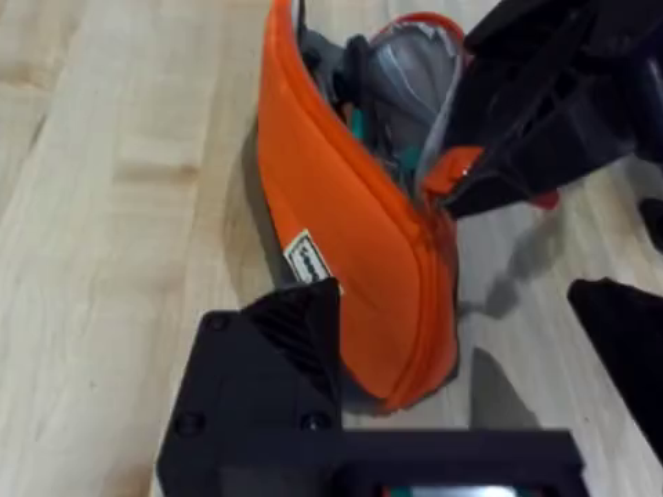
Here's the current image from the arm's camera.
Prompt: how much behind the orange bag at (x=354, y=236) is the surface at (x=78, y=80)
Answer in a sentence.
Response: The additional distance from the camera to the surface at (x=78, y=80), beyond the orange bag at (x=354, y=236), is 9.5 cm.

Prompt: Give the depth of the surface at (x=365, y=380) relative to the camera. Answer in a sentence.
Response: Measured from the camera, the surface at (x=365, y=380) is 23.2 cm away.

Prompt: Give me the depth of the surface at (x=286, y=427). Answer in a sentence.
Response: In this image, the depth of the surface at (x=286, y=427) is roughly 10.4 cm.

